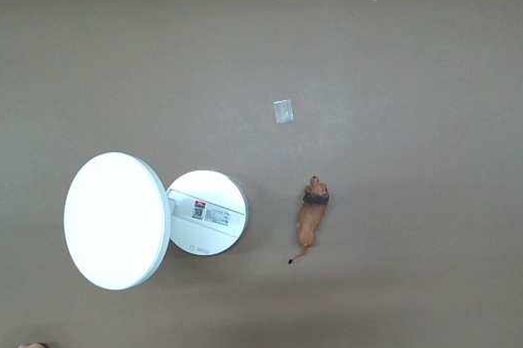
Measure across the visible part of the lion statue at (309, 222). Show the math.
Real size ≈ 11.7 cm
Opposite edges: (301, 257), (320, 180)
Size in the image = sqrt((320 - 301)^2 + (257 - 180)^2) = 79 px
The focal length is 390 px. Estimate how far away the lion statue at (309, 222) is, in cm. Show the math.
Depth = focal length * real size / size in the image = 390 * 11.7 / 79 = 57.8 cm
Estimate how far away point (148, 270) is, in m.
0.318
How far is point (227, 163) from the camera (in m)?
0.558
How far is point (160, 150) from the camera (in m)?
0.558
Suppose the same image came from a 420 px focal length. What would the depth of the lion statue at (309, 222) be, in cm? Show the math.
Depth = focal length * real size / size in the image = 420 * 11.7 / 79 = 62.2 cm
